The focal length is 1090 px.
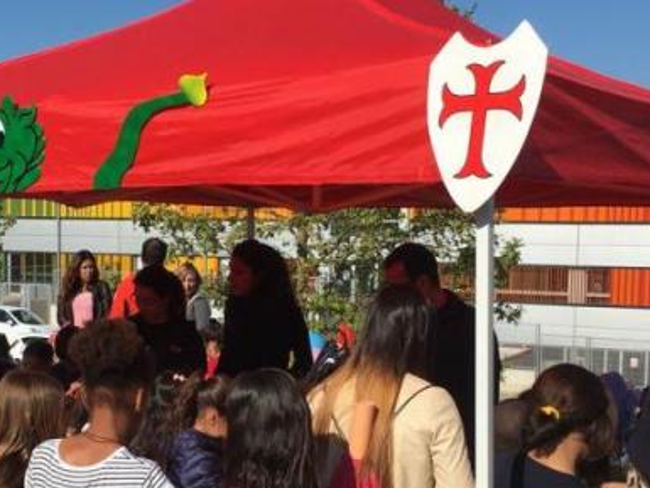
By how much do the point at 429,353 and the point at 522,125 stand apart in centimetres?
71

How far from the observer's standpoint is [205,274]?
13.9 meters

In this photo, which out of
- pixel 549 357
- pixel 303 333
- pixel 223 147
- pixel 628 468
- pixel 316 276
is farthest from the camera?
pixel 549 357

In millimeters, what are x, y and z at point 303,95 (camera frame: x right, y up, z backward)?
(-68, 440, -3291)

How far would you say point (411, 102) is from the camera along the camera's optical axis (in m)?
3.14

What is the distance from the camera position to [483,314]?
2.89 meters

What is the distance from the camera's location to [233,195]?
6383 mm

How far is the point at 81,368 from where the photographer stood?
295cm

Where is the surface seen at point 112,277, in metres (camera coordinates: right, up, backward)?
(-3.28, -0.51, -16.63)

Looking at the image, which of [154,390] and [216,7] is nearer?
[154,390]

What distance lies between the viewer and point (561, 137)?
3265 mm

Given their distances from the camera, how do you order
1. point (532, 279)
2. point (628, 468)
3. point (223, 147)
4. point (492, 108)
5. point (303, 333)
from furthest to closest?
point (532, 279) > point (303, 333) > point (628, 468) > point (223, 147) > point (492, 108)

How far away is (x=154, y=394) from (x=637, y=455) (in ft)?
5.65

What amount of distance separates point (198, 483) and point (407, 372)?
2.55ft

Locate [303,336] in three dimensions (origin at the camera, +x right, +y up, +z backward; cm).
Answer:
(-10, -43, -510)

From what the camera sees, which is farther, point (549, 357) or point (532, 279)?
point (532, 279)

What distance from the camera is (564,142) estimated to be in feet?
10.8

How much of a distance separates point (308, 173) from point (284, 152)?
11 centimetres

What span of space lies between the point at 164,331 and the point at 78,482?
258 cm

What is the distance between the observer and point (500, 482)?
3197 mm

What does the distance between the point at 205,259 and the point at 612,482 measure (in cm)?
978

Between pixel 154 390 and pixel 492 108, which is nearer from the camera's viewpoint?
pixel 492 108

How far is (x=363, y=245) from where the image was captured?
12.5 m
